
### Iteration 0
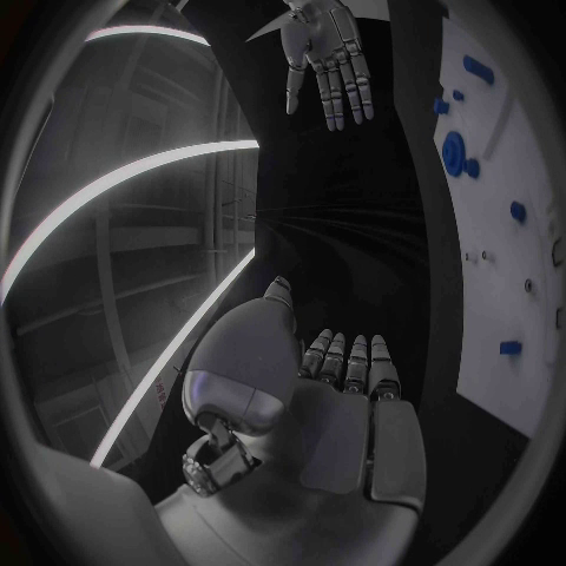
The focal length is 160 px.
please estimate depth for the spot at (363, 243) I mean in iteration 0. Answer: 77.4 centimetres

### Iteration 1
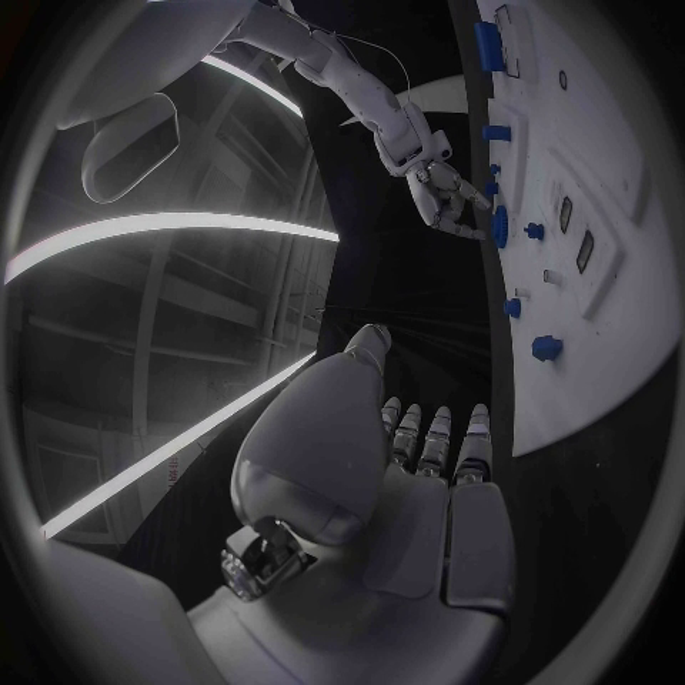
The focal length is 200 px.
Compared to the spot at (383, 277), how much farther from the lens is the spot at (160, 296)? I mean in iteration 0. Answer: 117.8 centimetres
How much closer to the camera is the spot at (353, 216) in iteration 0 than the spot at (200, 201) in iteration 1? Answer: 86.4 centimetres
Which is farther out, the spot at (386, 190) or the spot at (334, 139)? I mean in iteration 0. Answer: The spot at (334, 139)
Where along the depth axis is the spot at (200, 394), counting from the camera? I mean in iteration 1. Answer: 196.7 centimetres
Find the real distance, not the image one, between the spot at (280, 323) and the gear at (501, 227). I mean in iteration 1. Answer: 215.9 centimetres
